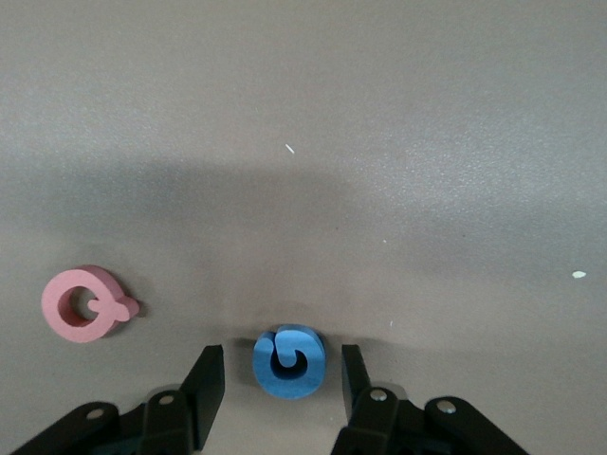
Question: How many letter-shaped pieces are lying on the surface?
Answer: Two pieces

Question: If I'm looking through this camera, how far away is the spot located at (379,142)? In centimeters, please. A rough figure will do.
Answer: In this image, the depth of the spot located at (379,142) is roughly 15cm.

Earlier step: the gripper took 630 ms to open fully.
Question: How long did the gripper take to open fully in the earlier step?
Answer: The gripper took 630 ms to open fully.

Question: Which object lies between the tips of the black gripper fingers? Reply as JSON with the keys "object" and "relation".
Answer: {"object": "blue letter", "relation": "between the gripper fingers"}

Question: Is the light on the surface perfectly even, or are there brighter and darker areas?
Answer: The light is uneven, with brighter patches and soft shadows on the surface.

Question: What's the straight distance from the spot located at (379,142) over to the blue curled foam letter located at (289,361)? In centimeters, please. A rough figure will do.
Answer: Measured point to point, the spot located at (379,142) and the blue curled foam letter located at (289,361) are 10cm apart.

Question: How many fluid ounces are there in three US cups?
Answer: Three US cups hold 24 US fluid ounces.

